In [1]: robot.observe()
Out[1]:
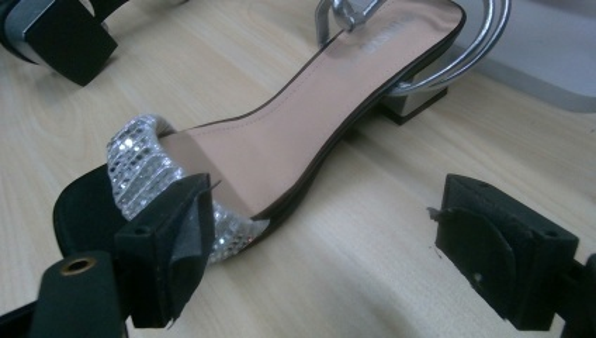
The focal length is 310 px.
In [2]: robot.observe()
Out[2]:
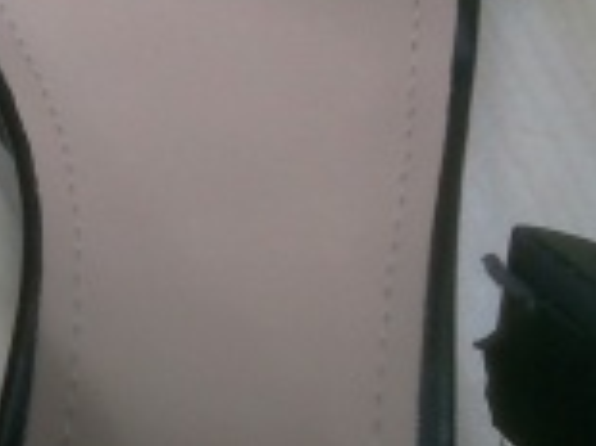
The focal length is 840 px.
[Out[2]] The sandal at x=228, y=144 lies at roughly 102 mm from the camera.
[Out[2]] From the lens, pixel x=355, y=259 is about 103 mm away.
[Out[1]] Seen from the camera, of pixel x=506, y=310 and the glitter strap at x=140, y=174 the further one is the glitter strap at x=140, y=174.
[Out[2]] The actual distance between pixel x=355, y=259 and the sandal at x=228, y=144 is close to 21 mm.
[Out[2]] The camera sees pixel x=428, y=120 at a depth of 109 mm.
